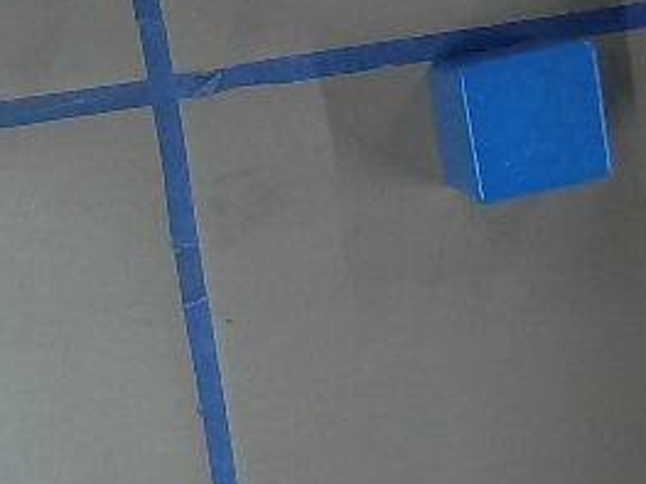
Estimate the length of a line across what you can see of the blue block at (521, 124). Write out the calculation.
Actual span: about 5.0 cm
Endpoints: (511, 51), (531, 192)
Span in the image = sqrt((531 - 511)^2 + (192 - 51)^2) = 142 px
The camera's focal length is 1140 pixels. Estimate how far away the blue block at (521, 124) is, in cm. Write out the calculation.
Depth = focal length * actual span / span in the image = 1140 * 5.0 / 142 = 40.1 cm
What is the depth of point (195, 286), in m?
0.450
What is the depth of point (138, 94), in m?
0.432
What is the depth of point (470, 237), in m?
0.454
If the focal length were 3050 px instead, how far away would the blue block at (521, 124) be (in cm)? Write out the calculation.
Depth = focal length * actual span / span in the image = 3050 * 5.0 / 142 = 107.4 cm
